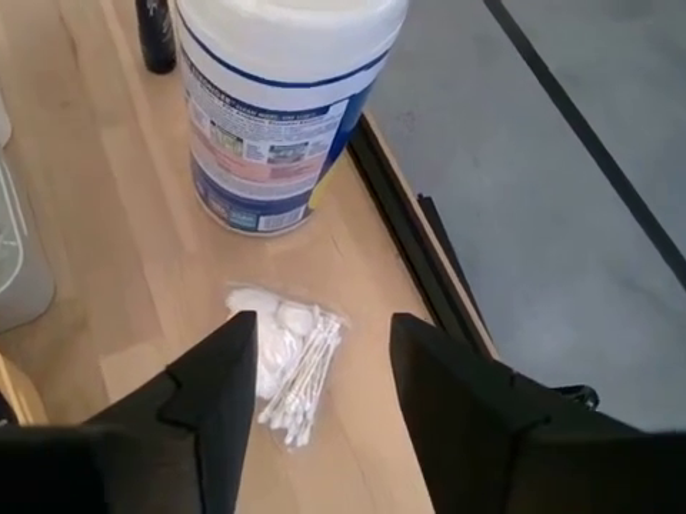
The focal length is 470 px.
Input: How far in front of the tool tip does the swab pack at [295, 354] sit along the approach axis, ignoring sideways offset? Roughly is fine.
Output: 7in.
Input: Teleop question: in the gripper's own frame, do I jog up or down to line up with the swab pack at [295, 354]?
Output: Down.
